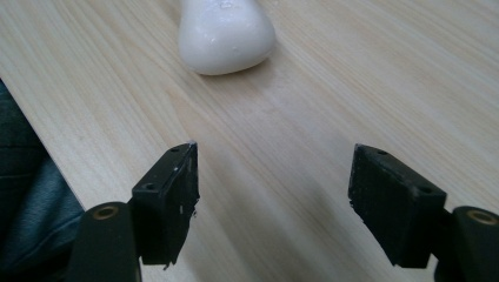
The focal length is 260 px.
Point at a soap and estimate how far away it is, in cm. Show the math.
Pixel: (225, 33)
Endpoints: (178, 37), (275, 37)
Span in pixels = 275 - 178 = 97 px
Actual span ~ 5.1 cm
Distance = focal length * actual span / span in pixels = 260 * 5.1 / 97 = 13.7 cm
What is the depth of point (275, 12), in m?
0.167
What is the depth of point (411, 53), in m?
0.156
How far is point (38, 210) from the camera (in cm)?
20.7
